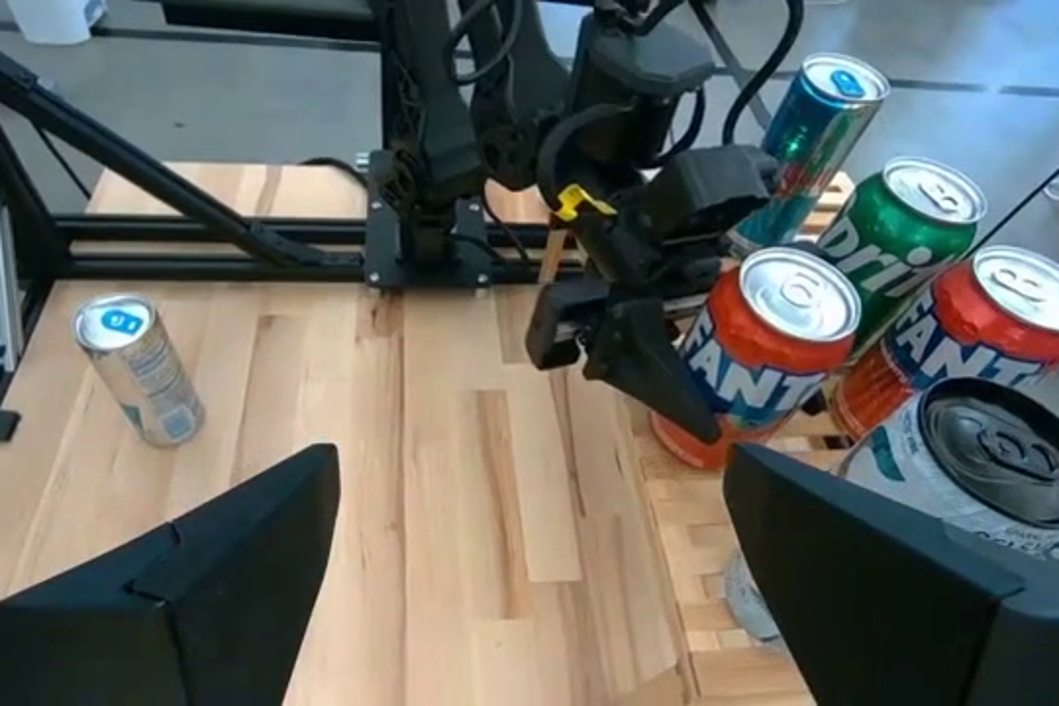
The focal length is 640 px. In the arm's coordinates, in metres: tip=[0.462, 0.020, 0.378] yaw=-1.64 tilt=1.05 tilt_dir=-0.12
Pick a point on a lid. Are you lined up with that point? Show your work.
Lid: pixel (1036, 291)
Where the gripper would land if lowered straight down: below the image
Gap right in the image ≈ 0.261 m
Gap up in the image ≈ 0.159 m
Image right, in the arm's axes = (cos(yaw), sin(yaw)) = (cos(-1.64), sin(-1.64)) = (-0.069, -0.998)
Image up, in the arm's axes = (-sin(yaw), cos(yaw)) = (0.998, -0.069)
Move = gap right × image right + gap up × image up = 0.261 × (-0.069, -0.998) + 0.159 × (0.998, -0.069) = (0.141, -0.271) m
Target = tip + move = (0.462, 0.020) + (0.141, -0.271) = (0.603, -0.251) m
Distance to move = √(0.141² + (-0.271)²) = 0.305 m
Lined up (within 0.02 m)? 0.305 ≥ 0.02, so no
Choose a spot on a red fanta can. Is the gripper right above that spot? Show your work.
Red fanta can: pixel (769, 340)
Where the gripper would land if lowered straight down: below the image
Gap right in the image ≈ 0.125 m
Gap up in the image ≈ 0.126 m
Image right, in the arm's axes = (cos(yaw), sin(yaw)) = (cos(-1.64), sin(-1.64)) = (-0.069, -0.998)
Image up, in the arm's axes = (-sin(yaw), cos(yaw)) = (0.998, -0.069)
Move = gap right × image right + gap up × image up = 0.125 × (-0.069, -0.998) + 0.126 × (0.998, -0.069) = (0.117, -0.133) m
Target = tip + move = (0.462, 0.020) + (0.117, -0.133) = (0.579, -0.113) m
Distance to move = √(0.117² + (-0.133)²) = 0.177 m
Lined up (within 0.02 m)? 0.177 ≥ 0.02, so no
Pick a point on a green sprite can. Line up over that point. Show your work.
Green sprite can: pixel (901, 234)
Where the gripper would land if lowered straight down: below the image
Gap right in the image ≈ 0.221 m
Gap up in the image ≈ 0.208 m
Image right, in the arm's axes = (cos(yaw), sin(yaw)) = (cos(-1.64), sin(-1.64)) = (-0.069, -0.998)
Image up, in the arm's axes = (-sin(yaw), cos(yaw)) = (0.998, -0.069)
Move = gap right × image right + gap up × image up = 0.221 × (-0.069, -0.998) + 0.208 × (0.998, -0.069) = (0.192, -0.235) m
Target = tip + move = (0.462, 0.020) + (0.192, -0.235) = (0.654, -0.215) m
Distance to move = √(0.192² + (-0.235)²) = 0.303 m
Already lined up (within 0.02 m)? 0.303 ≥ 0.02, so no
